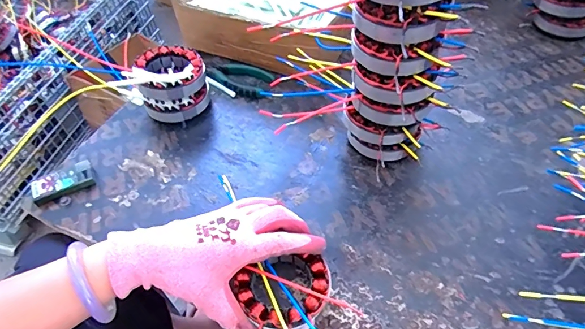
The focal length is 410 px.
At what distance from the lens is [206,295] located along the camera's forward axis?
33.3 cm

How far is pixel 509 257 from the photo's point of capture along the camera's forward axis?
40.5cm

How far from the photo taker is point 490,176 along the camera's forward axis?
1.545ft

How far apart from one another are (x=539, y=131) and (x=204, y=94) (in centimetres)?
43.0

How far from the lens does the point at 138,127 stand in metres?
0.540

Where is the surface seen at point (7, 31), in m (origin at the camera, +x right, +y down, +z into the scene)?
(-0.795, -0.372, 1.136)

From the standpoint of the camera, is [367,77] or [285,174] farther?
[285,174]

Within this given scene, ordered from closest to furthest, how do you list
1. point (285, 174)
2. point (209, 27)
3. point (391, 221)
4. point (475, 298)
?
point (475, 298) → point (391, 221) → point (285, 174) → point (209, 27)

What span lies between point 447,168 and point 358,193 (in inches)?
4.43

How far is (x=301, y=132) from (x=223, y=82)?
135 millimetres

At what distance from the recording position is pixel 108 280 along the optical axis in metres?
0.315

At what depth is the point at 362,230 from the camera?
43.0cm

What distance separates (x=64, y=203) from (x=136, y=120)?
0.141m

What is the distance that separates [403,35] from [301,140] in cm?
20.6

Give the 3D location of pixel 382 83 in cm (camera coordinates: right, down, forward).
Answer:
(8.7, -7.8, 39.4)

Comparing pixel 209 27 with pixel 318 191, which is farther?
pixel 209 27

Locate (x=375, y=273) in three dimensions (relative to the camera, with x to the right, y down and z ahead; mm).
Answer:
(82, 107, 399)

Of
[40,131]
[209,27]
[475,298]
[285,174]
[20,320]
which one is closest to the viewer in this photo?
[20,320]

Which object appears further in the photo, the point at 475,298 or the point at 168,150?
the point at 168,150

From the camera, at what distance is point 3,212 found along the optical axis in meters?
0.980

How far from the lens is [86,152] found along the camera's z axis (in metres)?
0.511

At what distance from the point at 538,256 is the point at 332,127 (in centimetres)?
26.6

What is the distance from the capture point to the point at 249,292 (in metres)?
0.362
